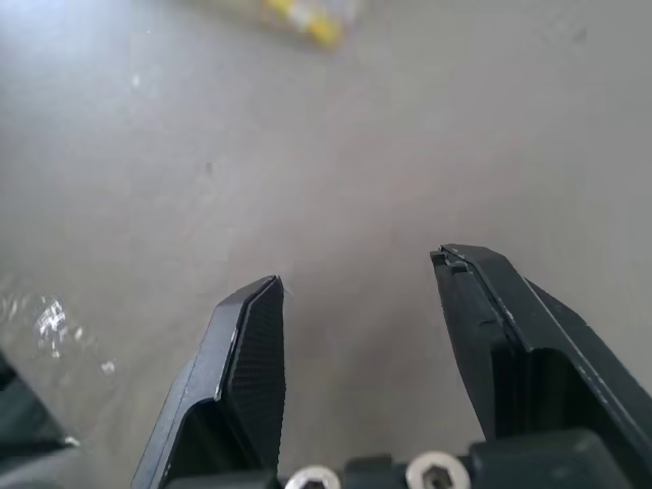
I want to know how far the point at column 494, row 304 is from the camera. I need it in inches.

2.7 in

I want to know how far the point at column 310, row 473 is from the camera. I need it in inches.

2.3 in

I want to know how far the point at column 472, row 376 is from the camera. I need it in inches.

2.9 in

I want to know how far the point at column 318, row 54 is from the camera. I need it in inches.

6.3 in

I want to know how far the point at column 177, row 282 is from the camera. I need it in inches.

5.2 in

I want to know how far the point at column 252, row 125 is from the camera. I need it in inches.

6.0 in

